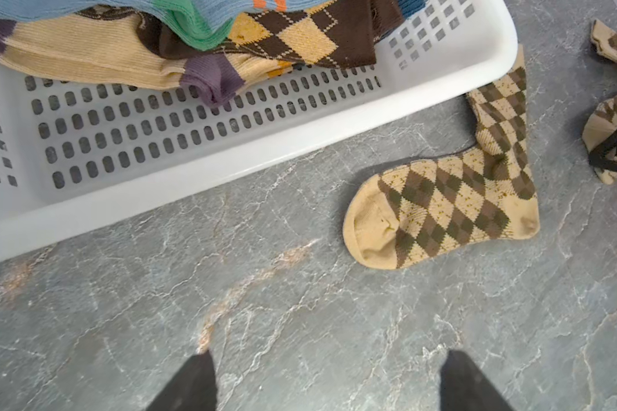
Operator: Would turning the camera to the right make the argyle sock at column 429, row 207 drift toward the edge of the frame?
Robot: No.
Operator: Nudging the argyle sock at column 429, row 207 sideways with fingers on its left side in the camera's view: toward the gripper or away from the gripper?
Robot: Away from the gripper.
